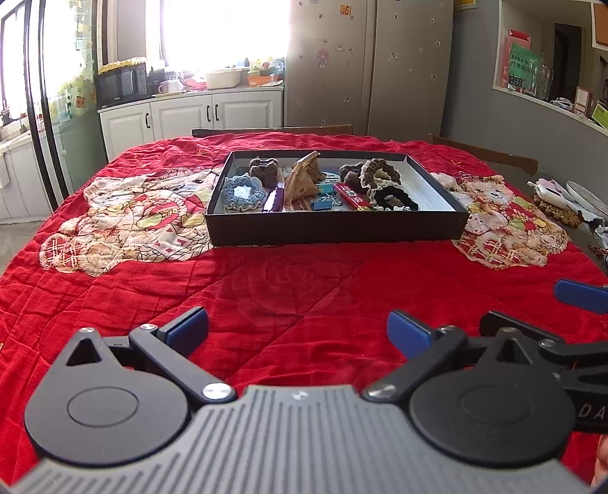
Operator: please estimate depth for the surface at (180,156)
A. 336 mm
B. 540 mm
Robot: B. 540 mm
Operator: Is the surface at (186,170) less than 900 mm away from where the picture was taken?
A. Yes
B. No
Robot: A. Yes
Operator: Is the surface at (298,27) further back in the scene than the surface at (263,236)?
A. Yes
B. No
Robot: A. Yes
